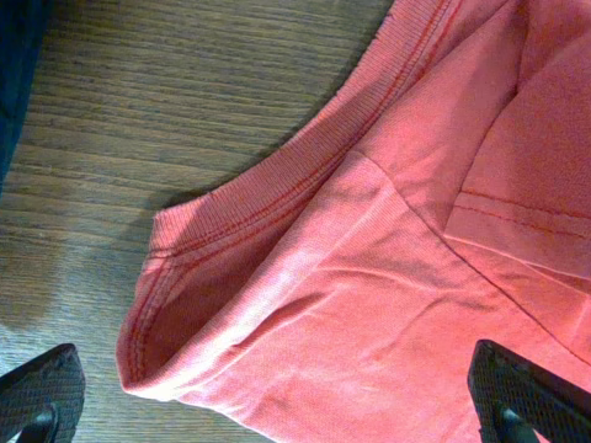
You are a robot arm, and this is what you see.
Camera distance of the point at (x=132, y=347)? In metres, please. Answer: 0.153
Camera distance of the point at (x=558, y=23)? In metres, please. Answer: 0.151
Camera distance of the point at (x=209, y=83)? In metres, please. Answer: 0.143
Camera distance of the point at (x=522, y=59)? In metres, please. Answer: 0.157
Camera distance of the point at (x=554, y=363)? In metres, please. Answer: 0.189
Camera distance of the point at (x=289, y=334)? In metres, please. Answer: 0.165
